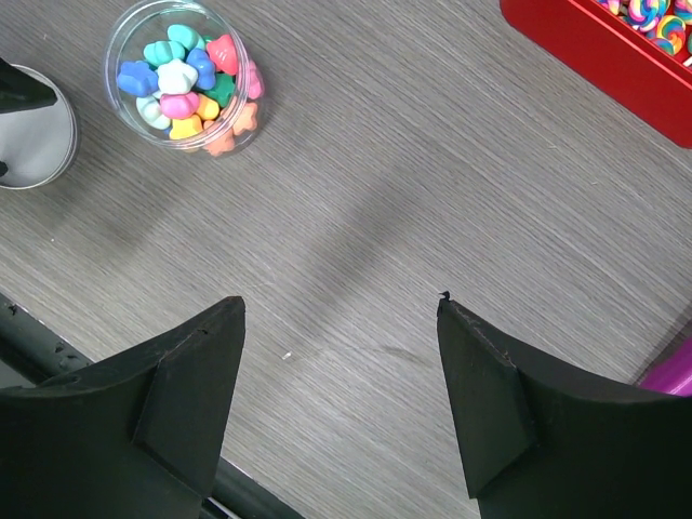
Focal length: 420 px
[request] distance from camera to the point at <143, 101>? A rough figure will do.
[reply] Roughly 0.26 m.
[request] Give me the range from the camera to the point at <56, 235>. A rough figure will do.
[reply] Estimated at 0.31 m.
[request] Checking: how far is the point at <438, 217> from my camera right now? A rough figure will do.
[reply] Somewhere near 0.30 m.
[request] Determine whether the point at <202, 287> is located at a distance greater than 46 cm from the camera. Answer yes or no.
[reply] No.
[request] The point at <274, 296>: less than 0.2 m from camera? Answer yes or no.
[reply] No.
